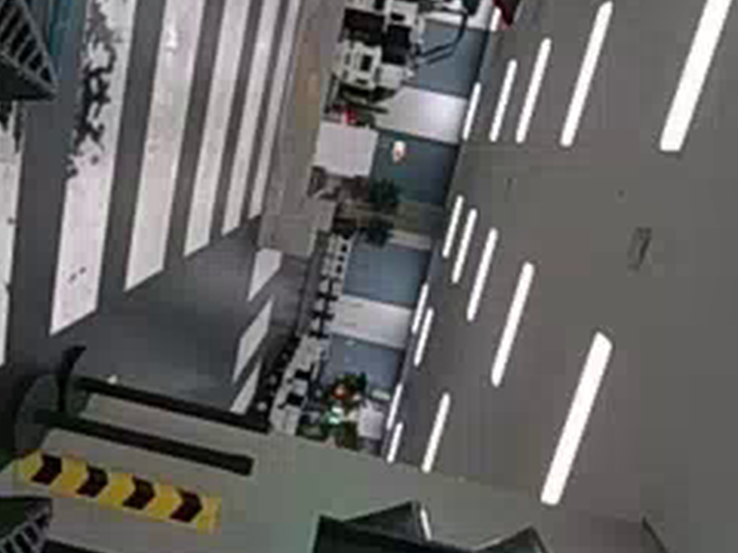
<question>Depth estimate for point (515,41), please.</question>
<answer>1094.9 centimeters</answer>
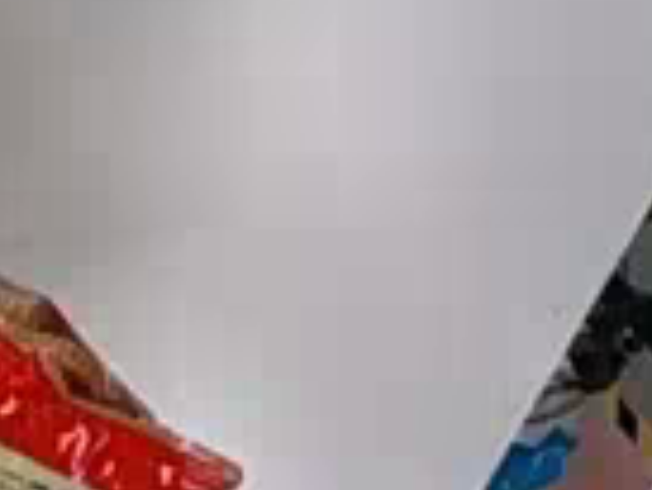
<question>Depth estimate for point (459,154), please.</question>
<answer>48.2 centimeters</answer>
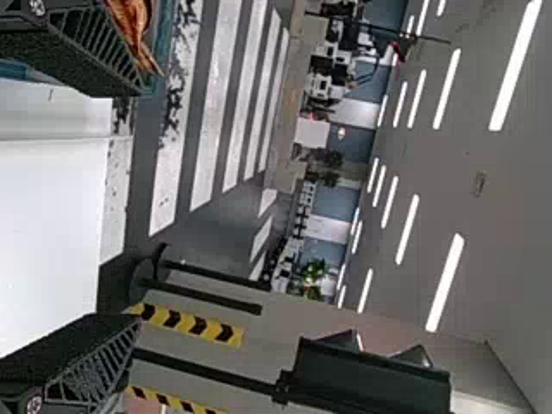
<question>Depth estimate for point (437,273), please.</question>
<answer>454.8 centimeters</answer>
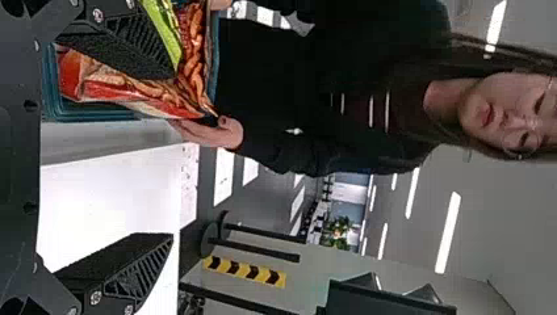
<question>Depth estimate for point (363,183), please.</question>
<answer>1494.9 centimeters</answer>
